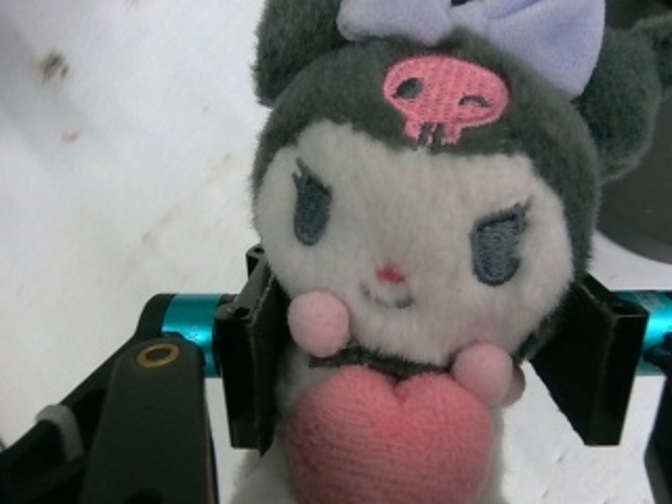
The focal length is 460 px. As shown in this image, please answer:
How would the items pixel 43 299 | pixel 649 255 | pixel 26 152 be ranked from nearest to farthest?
pixel 649 255, pixel 43 299, pixel 26 152

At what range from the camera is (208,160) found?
0.28m

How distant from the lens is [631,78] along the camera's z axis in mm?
71

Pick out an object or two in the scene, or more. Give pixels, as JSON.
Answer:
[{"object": "plush doll", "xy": [423, 261]}]

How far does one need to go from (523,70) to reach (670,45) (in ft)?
0.12

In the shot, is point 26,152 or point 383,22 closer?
point 383,22

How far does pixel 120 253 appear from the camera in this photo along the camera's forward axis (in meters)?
0.28

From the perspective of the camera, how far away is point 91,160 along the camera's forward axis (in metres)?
0.30

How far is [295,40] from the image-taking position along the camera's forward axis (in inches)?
2.96

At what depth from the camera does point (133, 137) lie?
0.977 feet

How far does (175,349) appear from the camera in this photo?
0.07 m

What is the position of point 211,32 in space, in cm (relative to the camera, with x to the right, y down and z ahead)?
(-8.2, -14.4, 30.3)

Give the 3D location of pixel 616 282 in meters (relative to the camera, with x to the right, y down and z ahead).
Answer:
(0.152, 0.016, 0.238)

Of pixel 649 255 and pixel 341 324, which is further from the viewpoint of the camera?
pixel 649 255

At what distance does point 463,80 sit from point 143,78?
0.978ft

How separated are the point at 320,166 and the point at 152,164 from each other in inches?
10.18

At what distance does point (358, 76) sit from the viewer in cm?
6.3

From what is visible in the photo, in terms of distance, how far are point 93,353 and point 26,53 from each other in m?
0.21
